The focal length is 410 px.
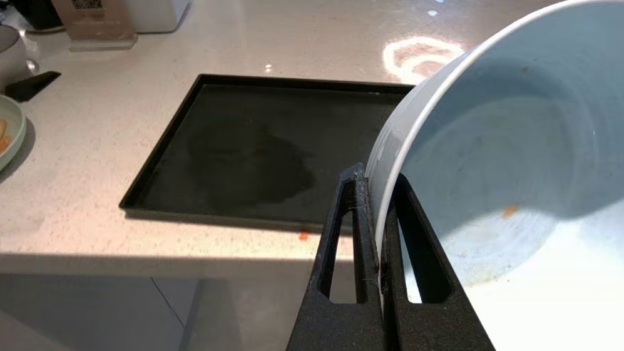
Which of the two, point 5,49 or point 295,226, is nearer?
point 295,226

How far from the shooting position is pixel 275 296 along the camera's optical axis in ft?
4.157

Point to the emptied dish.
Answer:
(561,199)

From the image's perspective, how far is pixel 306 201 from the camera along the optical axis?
1.396 feet

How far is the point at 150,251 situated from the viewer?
398mm

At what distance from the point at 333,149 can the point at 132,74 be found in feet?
1.132

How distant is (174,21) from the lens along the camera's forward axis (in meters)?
0.707

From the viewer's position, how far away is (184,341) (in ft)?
3.888

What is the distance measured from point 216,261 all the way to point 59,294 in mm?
384

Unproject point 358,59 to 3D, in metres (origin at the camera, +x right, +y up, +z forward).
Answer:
(0.074, 0.182, 0.649)

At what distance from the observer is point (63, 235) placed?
416 millimetres

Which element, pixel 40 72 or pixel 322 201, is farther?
pixel 40 72

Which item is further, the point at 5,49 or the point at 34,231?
the point at 5,49

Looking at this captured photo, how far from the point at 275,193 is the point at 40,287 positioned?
15.83 inches

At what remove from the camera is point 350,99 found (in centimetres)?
55.5

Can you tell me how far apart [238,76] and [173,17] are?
0.214 metres

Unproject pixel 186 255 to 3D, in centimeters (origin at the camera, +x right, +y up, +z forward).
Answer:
(-12.0, -7.8, 39.3)

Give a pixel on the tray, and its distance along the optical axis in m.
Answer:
(261,150), 0.485 m

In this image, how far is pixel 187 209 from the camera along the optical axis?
424 millimetres
